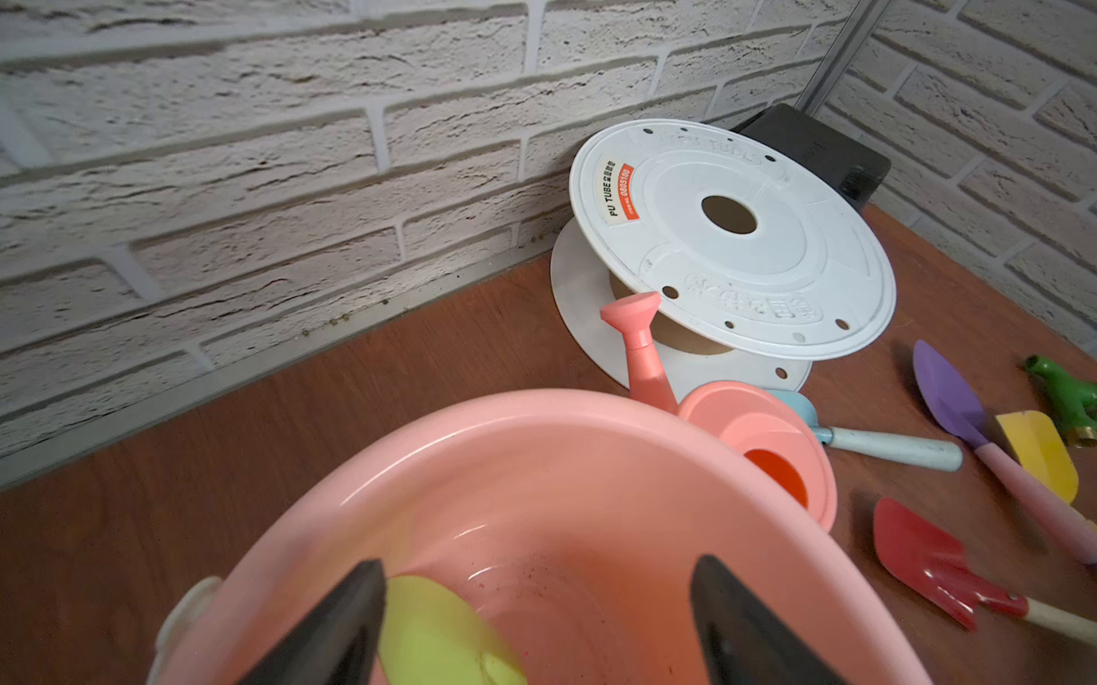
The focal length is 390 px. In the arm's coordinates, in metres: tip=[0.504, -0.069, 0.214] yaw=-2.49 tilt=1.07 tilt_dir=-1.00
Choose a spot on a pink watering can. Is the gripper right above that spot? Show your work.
Pink watering can: pixel (752, 422)
Spot straight below the gripper: (494, 609)
Gap right in the picture ≈ 0.140 m
Gap up in the picture ≈ 0.085 m
Picture right, in the arm's axes = (cos(yaw), sin(yaw)) = (cos(-2.49), sin(-2.49)) = (-0.795, -0.606)
Picture up, in the arm's axes = (-sin(yaw), cos(yaw)) = (0.606, -0.795)
Move = gap right × picture right + gap up × picture up = 0.140 × (-0.795, -0.606) + 0.085 × (0.606, -0.795) = (-0.060, -0.152) m
Target = tip + move = (0.504, -0.069) + (-0.060, -0.152) = (0.444, -0.221) m
Length of the move = √((-0.060)² + (-0.152)²) = 0.163 m
Lined up (within 0.02 m)? 0.163 ≥ 0.02, so no
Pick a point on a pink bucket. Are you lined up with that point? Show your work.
Pink bucket: pixel (554, 500)
Spot straight below the gripper: (494, 609)
Gap right in the picture ≈ 0.018 m
Gap up in the picture ≈ 0.035 m
Picture right, in the arm's axes = (cos(yaw), sin(yaw)) = (cos(-2.49), sin(-2.49)) = (-0.795, -0.606)
Picture up, in the arm's axes = (-sin(yaw), cos(yaw)) = (0.606, -0.795)
Move = gap right × picture right + gap up × picture up = 0.018 × (-0.795, -0.606) + 0.035 × (0.606, -0.795) = (0.007, -0.039) m
Target = tip + move = (0.504, -0.069) + (0.007, -0.039) = (0.511, -0.108) m
Length of the move = √(0.007² + (-0.039)²) = 0.040 m
Lined up (within 0.02 m)? 0.040 ≥ 0.02, so no
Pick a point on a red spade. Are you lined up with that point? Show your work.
Red spade: pixel (920, 552)
Spot straight below the gripper: (494, 609)
Gap right in the picture ≈ 0.354 m
Gap up in the picture ≈ 0.041 m
Picture right, in the arm's axes = (cos(yaw), sin(yaw)) = (cos(-2.49), sin(-2.49)) = (-0.795, -0.606)
Picture up, in the arm's axes = (-sin(yaw), cos(yaw)) = (0.606, -0.795)
Move = gap right × picture right + gap up × picture up = 0.354 × (-0.795, -0.606) + 0.041 × (0.606, -0.795) = (-0.257, -0.247) m
Target = tip + move = (0.504, -0.069) + (-0.257, -0.247) = (0.247, -0.316) m
Length of the move = √((-0.257)² + (-0.247)²) = 0.356 m
Lined up (within 0.02 m)? 0.356 ≥ 0.02, so no
